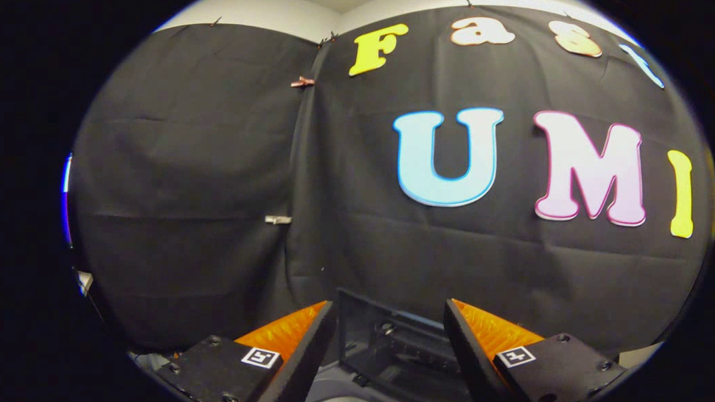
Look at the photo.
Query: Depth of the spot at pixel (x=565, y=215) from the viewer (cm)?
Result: approx. 36.1 centimetres
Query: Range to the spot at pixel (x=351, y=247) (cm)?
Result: approx. 75.7 centimetres
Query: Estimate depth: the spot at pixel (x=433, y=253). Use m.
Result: approx. 0.579 metres
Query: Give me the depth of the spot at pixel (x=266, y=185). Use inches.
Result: approx. 33.9 inches
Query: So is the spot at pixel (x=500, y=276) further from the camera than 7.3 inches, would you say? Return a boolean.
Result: true
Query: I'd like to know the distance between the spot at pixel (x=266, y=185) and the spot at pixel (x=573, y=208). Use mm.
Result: approx. 1025 millimetres
